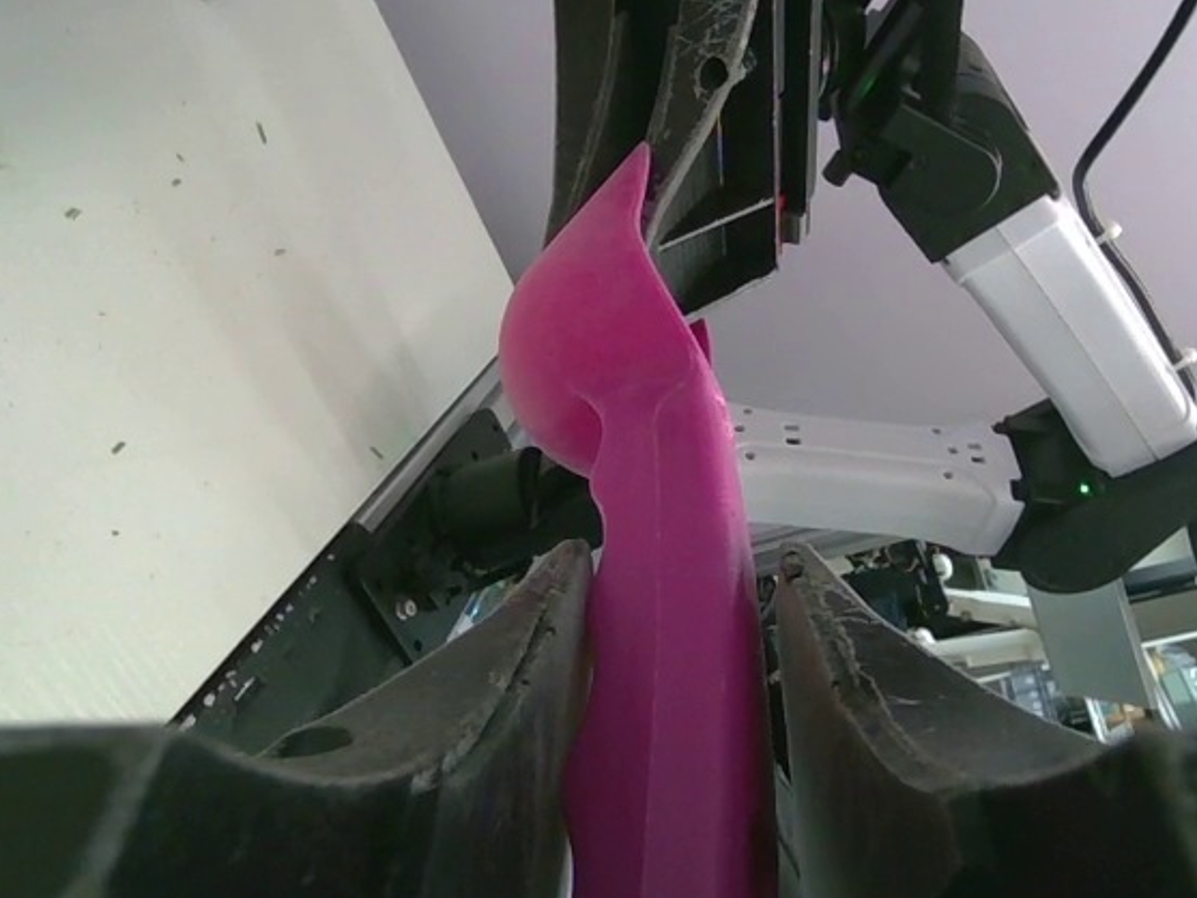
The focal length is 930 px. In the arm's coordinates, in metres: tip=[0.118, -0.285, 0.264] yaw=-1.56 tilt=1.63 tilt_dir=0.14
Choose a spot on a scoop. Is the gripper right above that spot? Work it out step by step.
Scoop: at (604, 357)
Going straight down, the gripper lands: left of the image
Offset right in the image ≈ -0.023 m, ignoring height (the point only appears right of the landing spot because of the viewpoint)
Offset up in the image ≈ 0.029 m
Image right, in the arm's axes = (cos(yaw), sin(yaw)) = (cos(-1.56), sin(-1.56)) = (0.011, -1.000)
Image up, in the arm's axes = (-sin(yaw), cos(yaw)) = (1.000, 0.011)
Move = offset right · image right + offset up · image up = -0.023 · (0.011, -1.000) + 0.029 · (1.000, 0.011) = (0.029, 0.023) m
Target = tip + move = (0.118, -0.285) + (0.029, 0.023) = (0.147, -0.262) m
Length of the move = √(0.029² + 0.023²) = 0.037 m
Lined up (within 0.02 m)? 0.037 ≥ 0.02, so no
